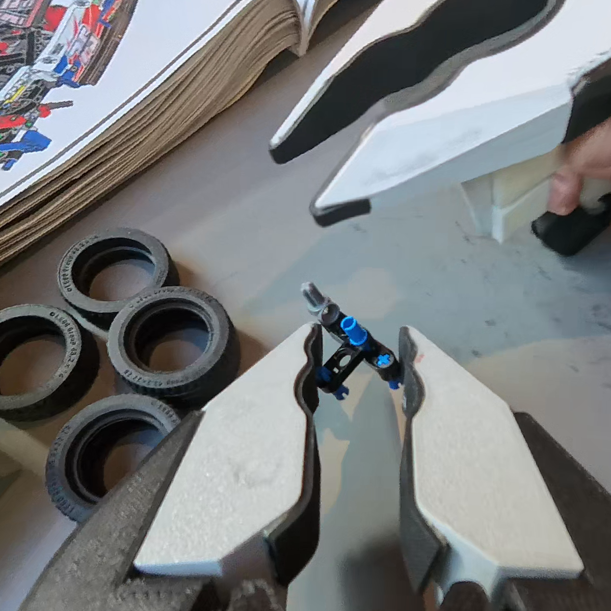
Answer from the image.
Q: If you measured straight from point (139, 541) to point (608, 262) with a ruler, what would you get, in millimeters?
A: 235
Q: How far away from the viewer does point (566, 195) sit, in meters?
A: 0.150
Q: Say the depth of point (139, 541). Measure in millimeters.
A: 66
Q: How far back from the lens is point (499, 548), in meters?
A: 0.056
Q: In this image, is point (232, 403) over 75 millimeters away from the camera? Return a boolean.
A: true
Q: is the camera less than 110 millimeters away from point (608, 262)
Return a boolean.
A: false
